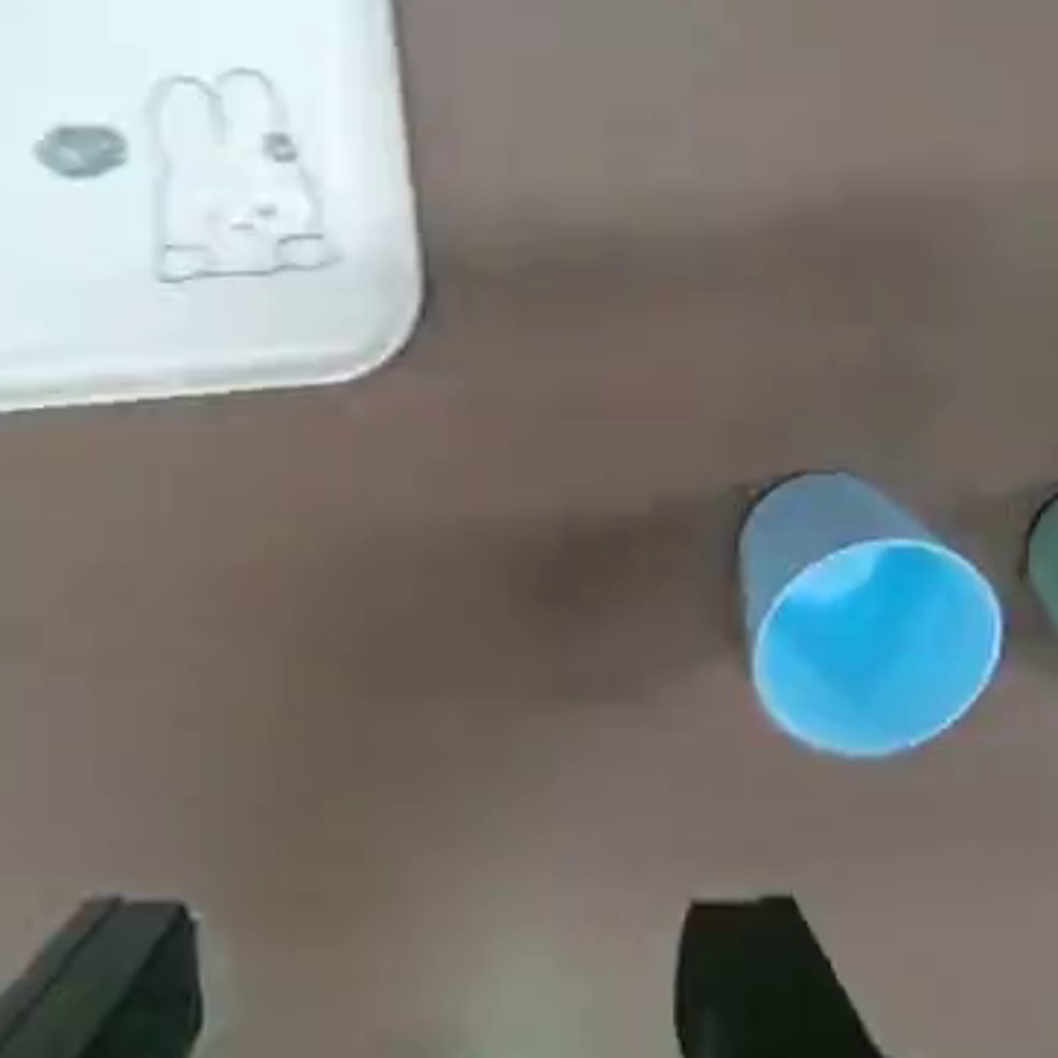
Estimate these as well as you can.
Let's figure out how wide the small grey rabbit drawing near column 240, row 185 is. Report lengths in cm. 4.8 centimetres
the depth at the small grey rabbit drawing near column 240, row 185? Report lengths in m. 0.363 metres
